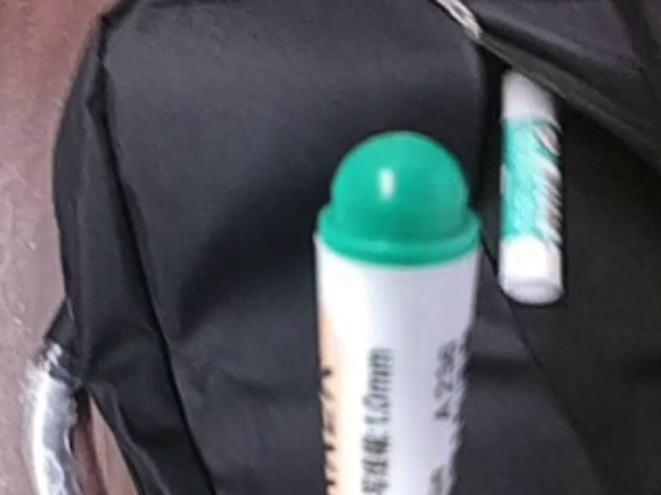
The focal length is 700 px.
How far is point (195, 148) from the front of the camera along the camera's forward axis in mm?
190

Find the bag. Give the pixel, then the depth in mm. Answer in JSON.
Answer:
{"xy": [220, 297], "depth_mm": 206}

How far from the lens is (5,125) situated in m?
0.283

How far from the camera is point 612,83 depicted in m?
0.183

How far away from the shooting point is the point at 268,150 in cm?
19.4

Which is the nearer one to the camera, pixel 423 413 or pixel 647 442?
pixel 423 413

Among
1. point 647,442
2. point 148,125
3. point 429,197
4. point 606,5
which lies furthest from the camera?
point 606,5

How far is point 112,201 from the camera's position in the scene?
0.618 feet

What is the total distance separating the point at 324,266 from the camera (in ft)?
0.171

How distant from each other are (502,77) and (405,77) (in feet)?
0.171

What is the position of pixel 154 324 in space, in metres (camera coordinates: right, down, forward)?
(-0.052, 0.022, 0.203)

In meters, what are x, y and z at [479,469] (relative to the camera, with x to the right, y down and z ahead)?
(0.043, 0.063, 0.191)

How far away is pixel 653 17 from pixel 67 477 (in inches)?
9.87

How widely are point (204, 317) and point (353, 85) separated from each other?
0.080 meters

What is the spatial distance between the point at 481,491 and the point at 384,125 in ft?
0.357

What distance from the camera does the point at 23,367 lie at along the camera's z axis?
260mm

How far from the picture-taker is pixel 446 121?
0.209 metres

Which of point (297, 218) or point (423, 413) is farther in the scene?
point (297, 218)

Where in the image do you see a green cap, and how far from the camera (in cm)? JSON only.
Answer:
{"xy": [398, 201], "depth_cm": 4.9}
